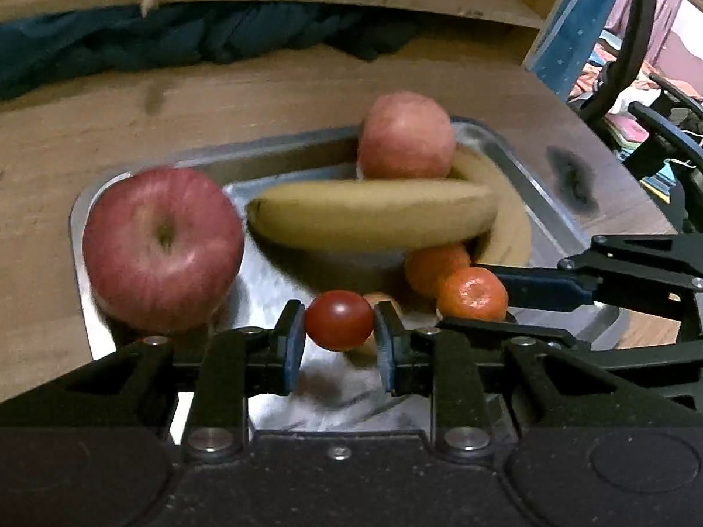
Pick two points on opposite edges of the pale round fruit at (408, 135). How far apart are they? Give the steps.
Physical span ≈ 5.0 cm
Edge pixels: (361, 135), (454, 135)
Span in pixels = 454 − 361 = 93 px
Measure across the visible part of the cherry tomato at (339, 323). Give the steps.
Physical span ≈ 2.2 cm
Edge pixels: (339, 290), (339, 351)
Span in pixels = 351 − 290 = 61 px
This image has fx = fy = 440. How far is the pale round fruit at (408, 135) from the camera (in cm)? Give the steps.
Distance = focal length × physical span / span in pixels = 440 × 5.0 / 93 = 23.7 cm
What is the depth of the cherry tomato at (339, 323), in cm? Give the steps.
Distance = focal length × physical span / span in pixels = 440 × 2.2 / 61 = 15.9 cm
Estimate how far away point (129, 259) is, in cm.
14.1
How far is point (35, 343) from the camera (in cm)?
15.0
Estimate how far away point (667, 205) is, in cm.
97.4
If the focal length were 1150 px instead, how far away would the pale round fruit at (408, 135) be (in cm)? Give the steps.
Distance = focal length × physical span / span in pixels = 1150 × 5.0 / 93 = 61.8 cm
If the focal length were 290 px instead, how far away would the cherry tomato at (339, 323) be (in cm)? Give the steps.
Distance = focal length × physical span / span in pixels = 290 × 2.2 / 61 = 10.5 cm
